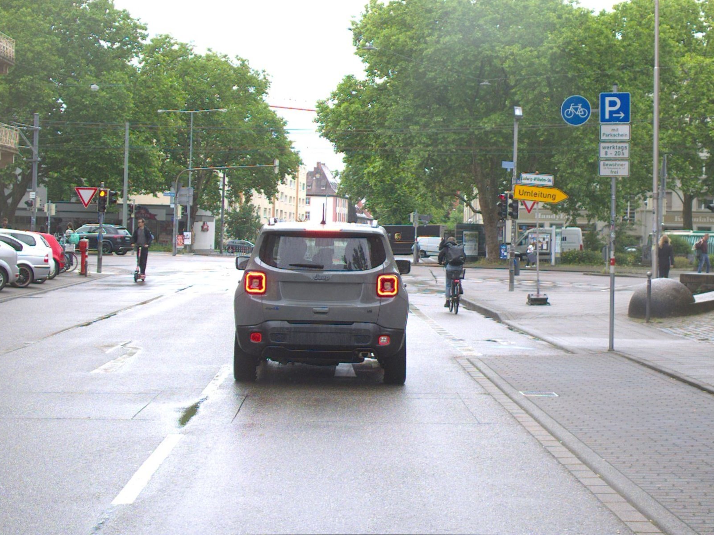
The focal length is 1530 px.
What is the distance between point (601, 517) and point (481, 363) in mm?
10364

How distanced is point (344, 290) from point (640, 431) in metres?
3.93

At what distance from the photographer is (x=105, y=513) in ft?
27.2

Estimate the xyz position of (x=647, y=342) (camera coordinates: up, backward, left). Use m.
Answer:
(-1.13, -23.21, -4.41)

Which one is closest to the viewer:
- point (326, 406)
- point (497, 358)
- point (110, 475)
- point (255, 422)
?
point (110, 475)

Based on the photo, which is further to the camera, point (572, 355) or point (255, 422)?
point (572, 355)

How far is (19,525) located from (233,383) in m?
7.22

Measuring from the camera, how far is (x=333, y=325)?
49.3 feet

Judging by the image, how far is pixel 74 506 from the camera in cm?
846

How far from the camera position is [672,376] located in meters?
17.2

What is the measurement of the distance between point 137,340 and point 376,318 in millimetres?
6924

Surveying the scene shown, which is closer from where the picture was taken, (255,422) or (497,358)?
(255,422)

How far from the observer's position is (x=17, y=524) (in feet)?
26.2

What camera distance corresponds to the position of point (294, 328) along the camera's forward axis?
15007mm

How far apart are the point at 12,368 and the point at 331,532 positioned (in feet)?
31.2

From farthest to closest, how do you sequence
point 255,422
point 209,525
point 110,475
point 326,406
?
point 326,406
point 255,422
point 110,475
point 209,525

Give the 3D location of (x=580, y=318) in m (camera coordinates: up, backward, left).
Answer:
(-0.98, -29.69, -4.33)

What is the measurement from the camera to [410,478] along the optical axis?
31.3 feet

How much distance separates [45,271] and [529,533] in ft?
113

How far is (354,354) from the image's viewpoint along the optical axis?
1507 cm

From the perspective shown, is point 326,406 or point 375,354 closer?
point 326,406

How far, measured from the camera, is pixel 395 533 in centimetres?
784

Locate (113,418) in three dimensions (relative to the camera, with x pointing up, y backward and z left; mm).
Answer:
(-1210, -12369, 1966)
